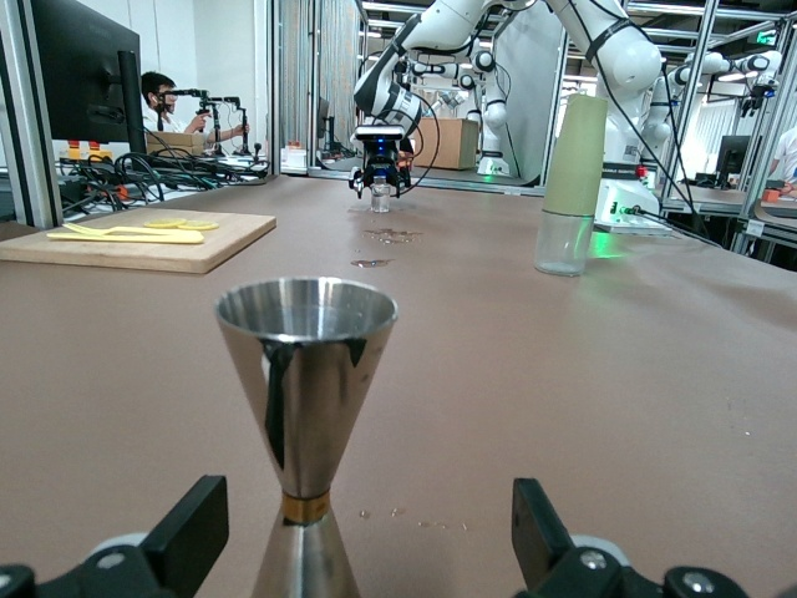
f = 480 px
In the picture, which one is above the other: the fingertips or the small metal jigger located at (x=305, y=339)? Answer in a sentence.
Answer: In the picture, the small metal jigger located at (x=305, y=339) is above the fingertips.
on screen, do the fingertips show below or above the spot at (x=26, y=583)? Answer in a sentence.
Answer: In the picture, the fingertips are above the spot at (x=26, y=583).
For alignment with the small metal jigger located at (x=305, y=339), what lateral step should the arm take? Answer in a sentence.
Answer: The lateral move that lines the hand up with the small metal jigger located at (x=305, y=339) is 0.011 meters left.
